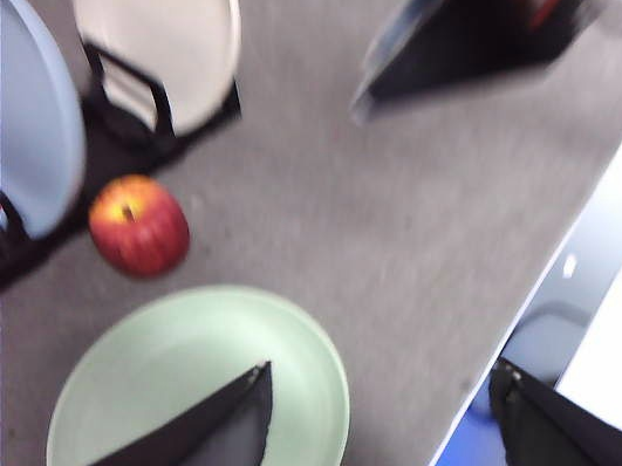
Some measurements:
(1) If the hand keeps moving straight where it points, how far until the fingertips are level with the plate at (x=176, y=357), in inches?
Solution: Around 9.8 inches
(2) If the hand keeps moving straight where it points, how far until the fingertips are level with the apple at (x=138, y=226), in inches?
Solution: Around 10.9 inches
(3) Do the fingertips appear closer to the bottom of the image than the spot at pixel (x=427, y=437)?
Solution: No
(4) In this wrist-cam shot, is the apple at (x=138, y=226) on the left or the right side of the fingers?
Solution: Left
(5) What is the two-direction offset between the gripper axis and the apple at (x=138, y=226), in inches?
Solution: 7.3 inches to the left, then 1.5 inches down
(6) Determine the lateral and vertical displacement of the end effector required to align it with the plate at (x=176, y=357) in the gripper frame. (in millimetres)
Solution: 161 millimetres to the left, then 137 millimetres down
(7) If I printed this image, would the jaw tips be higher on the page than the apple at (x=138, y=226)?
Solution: No
